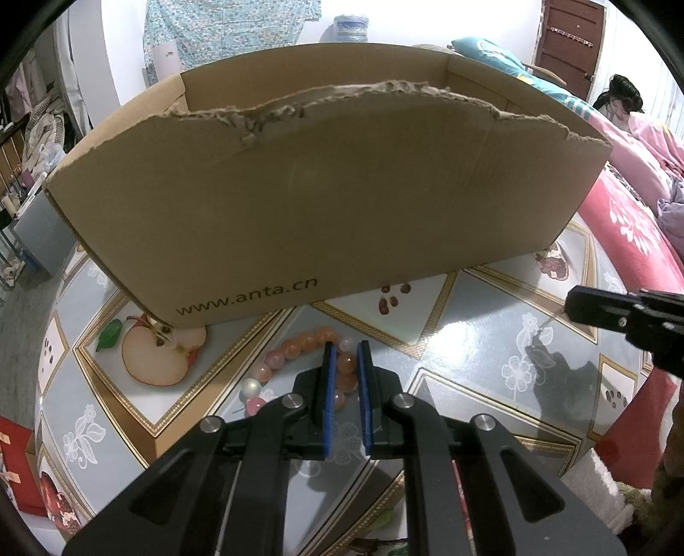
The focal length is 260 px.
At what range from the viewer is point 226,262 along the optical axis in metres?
0.10

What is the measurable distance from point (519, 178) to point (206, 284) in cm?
15.4

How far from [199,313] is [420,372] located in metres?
0.12

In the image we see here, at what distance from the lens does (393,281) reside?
0.488 feet

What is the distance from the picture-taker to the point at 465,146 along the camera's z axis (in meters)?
0.08

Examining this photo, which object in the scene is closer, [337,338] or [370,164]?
[370,164]

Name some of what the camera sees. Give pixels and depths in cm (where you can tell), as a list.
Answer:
- cardboard box [324, 200]: 8.7 cm
- table [470, 364]: 12.6 cm
- bead bracelet [299, 364]

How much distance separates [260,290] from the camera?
0.399ft

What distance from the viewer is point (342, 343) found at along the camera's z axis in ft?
0.44

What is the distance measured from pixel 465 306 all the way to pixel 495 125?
4.13 inches

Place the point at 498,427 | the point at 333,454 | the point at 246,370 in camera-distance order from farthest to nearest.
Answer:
the point at 246,370 > the point at 333,454 > the point at 498,427

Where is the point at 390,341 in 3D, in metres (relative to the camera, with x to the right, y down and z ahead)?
(0.025, 0.028, 0.134)

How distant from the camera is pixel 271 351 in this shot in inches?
5.09

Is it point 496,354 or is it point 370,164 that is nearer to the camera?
point 370,164

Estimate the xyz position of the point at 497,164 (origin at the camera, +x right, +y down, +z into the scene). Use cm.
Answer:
(6.5, -5.2, 8.7)

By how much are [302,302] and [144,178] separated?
10.1cm

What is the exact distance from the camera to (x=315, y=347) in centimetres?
13.2

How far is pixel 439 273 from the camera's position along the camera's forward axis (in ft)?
0.51
